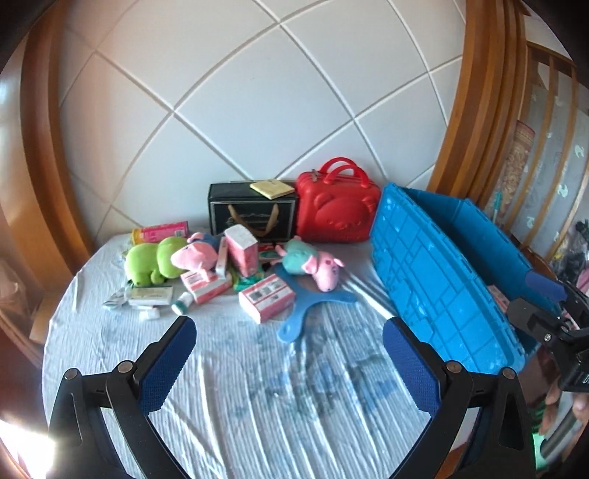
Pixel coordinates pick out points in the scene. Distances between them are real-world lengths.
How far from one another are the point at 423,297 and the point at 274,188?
52.7 centimetres

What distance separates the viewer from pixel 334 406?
0.407 m

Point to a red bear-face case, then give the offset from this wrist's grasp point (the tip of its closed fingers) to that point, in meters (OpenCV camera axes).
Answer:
(337,214), offset (0.151, -0.157, 0.589)

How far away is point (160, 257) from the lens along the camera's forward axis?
0.557 meters

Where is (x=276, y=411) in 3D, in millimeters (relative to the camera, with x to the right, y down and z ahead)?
(-30, 333, 390)

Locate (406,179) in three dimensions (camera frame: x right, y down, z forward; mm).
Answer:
(528, -330, 905)

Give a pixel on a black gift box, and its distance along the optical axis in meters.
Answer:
(252, 216), 0.704 meters

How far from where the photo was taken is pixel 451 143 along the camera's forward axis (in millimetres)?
692

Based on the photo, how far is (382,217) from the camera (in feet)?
2.064

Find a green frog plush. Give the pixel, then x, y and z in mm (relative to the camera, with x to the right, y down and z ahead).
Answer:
[155, 260], at (-380, 23, 557)

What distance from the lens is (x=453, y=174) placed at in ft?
2.602

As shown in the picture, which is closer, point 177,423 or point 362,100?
point 177,423

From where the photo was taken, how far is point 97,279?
0.551 meters

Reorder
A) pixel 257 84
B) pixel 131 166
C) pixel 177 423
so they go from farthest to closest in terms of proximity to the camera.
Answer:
pixel 131 166, pixel 257 84, pixel 177 423

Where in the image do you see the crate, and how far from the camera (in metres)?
(442, 265), 0.391 metres

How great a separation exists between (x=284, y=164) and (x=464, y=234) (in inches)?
28.30

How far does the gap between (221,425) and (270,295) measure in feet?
1.103

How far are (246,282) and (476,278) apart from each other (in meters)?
0.556

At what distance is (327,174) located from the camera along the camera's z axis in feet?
2.222

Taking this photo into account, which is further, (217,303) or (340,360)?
(217,303)

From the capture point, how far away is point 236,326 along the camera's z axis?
1.763 ft

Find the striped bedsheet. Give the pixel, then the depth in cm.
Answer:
(258, 387), 42.7 cm
